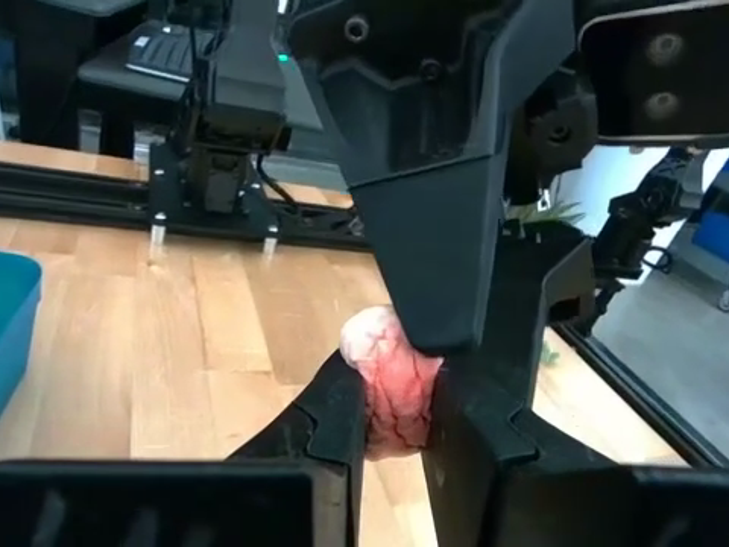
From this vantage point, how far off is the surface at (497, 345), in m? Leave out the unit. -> 0.136
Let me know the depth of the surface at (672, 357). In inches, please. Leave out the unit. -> 95.9
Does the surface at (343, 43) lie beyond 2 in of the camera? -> Yes.
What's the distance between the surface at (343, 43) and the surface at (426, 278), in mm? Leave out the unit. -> 62
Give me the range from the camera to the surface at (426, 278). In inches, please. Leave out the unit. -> 3.7
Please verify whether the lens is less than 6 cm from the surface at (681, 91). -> No.
